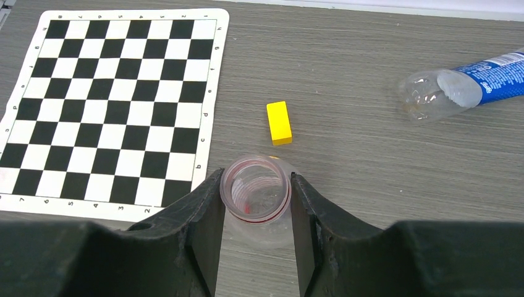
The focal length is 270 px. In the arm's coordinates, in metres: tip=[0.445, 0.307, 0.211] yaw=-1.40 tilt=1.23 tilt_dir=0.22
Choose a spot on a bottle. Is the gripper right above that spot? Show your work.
Bottle: pixel (441, 92)
Going straight down, the gripper lands at: (258, 179)
Gap right in the image: about 0.187 m
Gap up in the image: about 0.128 m
Image right, in the arm's axes = (cos(yaw), sin(yaw)) = (cos(-1.40), sin(-1.40)) = (0.170, -0.985)
Image up, in the arm's axes = (-sin(yaw), cos(yaw)) = (0.985, 0.170)
Move = gap right * image right + gap up * image up = 0.187 * (0.170, -0.985) + 0.128 * (0.985, 0.170) = (0.158, -0.162) m
Target = tip + move = (0.445, 0.307) + (0.158, -0.162) = (0.603, 0.145) m
Length of the move = sqrt(0.158^2 + (-0.162)^2) = 0.226 m
Lined up (within 0.02 m)? 0.226 >= 0.02, so no
